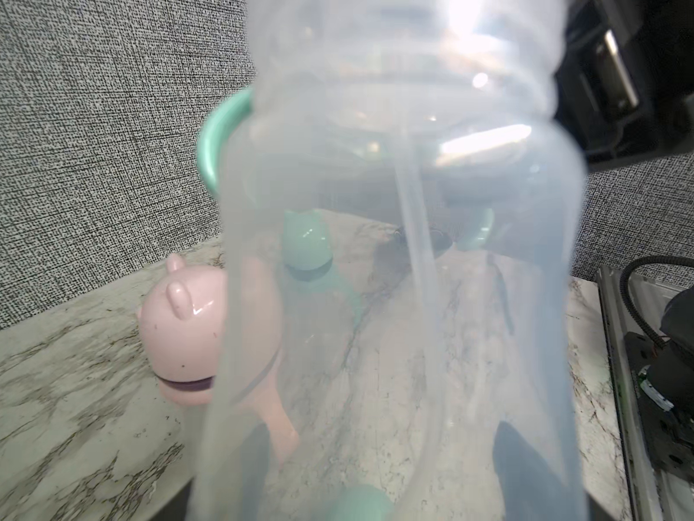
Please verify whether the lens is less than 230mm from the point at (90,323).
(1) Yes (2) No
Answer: (2)
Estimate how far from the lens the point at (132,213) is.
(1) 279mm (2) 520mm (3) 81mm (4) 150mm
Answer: (2)
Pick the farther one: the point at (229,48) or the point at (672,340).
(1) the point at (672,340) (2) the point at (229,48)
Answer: (2)
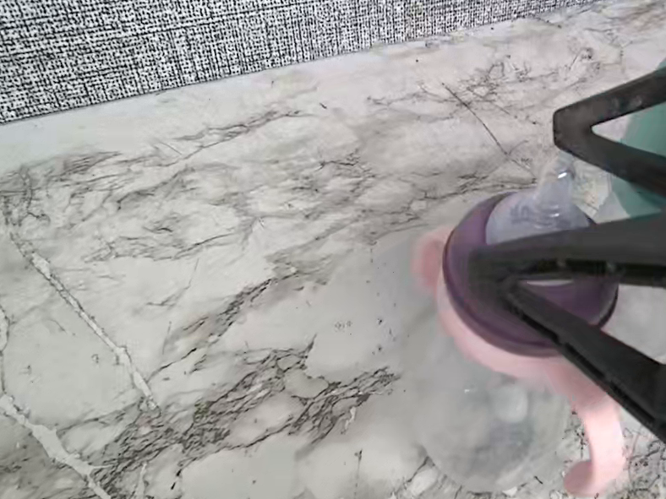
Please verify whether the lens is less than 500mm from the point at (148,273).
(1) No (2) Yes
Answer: (2)
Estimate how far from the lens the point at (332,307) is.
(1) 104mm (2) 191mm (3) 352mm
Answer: (3)
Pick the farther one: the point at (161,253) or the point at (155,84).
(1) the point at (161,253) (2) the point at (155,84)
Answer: (2)
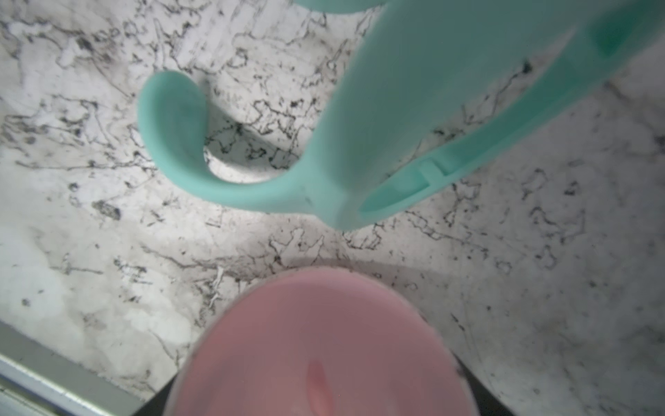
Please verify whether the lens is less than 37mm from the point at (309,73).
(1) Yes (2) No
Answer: (2)
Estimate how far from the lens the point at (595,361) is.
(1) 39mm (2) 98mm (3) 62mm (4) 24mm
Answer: (2)
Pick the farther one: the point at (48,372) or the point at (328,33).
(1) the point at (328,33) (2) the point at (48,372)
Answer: (2)
